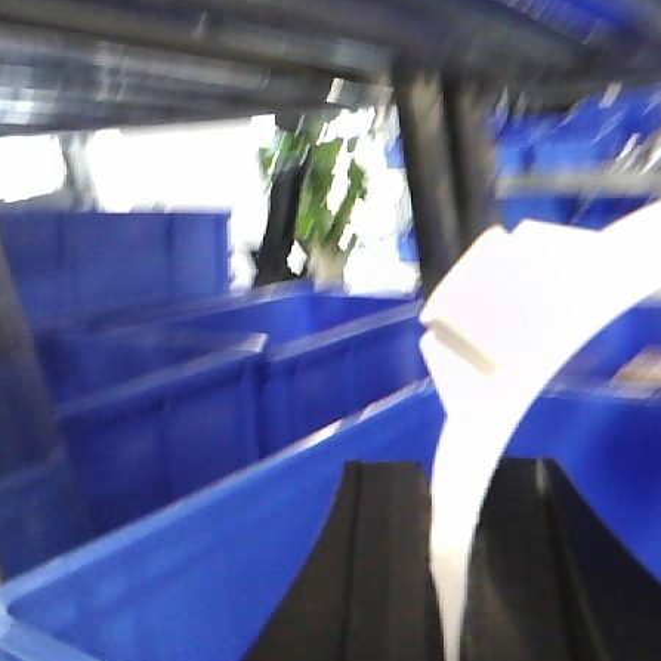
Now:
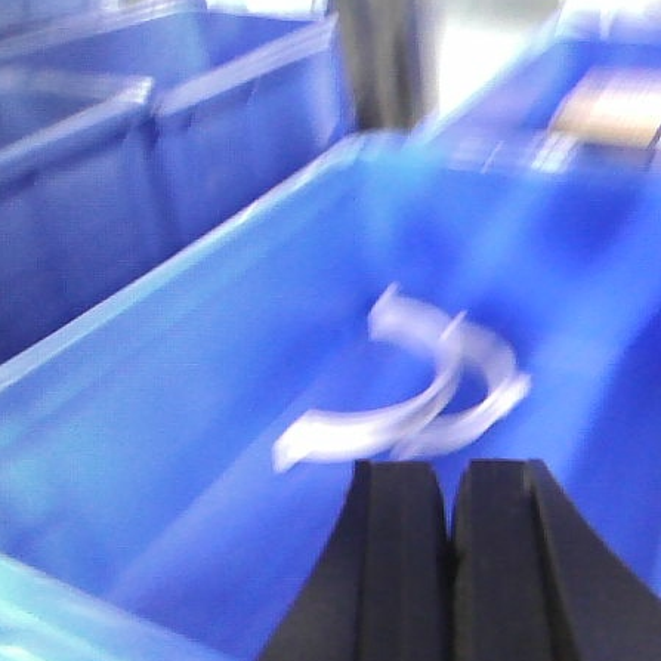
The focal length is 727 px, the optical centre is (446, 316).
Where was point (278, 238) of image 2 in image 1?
[364, 451]
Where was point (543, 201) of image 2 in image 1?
[606, 422]
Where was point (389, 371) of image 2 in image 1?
hidden
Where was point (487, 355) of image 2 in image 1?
hidden
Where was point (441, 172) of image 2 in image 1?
hidden
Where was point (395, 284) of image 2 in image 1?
hidden
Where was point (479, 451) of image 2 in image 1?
out of view
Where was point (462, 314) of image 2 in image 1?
hidden
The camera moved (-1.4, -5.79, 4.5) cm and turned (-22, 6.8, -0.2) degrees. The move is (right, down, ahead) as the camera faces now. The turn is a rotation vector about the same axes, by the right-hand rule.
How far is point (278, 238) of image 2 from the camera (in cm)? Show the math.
In image 1: (364, 451)
Lens distortion: small
Corrected for the turn = (364, 451) rotated by (22, -6.8, 0.2) degrees = (274, 167)
Disparity in y = 167 − 238 = -71 px
Pixels from centre = 167 − 316 = -149 px
Depth = (focal length × move down − pixels from centre × move ahead) ÷ disparity = (727 × (-5.79) − (-149) × 4.5) ÷ (-71) = (-4209.33 − (-670.5)) ÷ (-71) = -3538.83 ÷ (-71) = 49.8 cm
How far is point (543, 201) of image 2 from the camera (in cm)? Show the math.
In image 1: (606, 422)
Lens distortion: small
Corrected for the turn = (606, 422) rotated by (22, -6.8, 0.2) degrees = (519, 139)
Disparity in y = 139 − 201 = -62 px
Pixels from centre = 139 − 316 = -177 px
Depth = (focal length × move down − pixels from centre × move ahead) ÷ disparity = (727 × (-5.79) − (-177) × 4.5) ÷ (-62) = (-4209.33 − (-796.5)) ÷ (-62) = -3412.83 ÷ (-62) = 55.0 cm
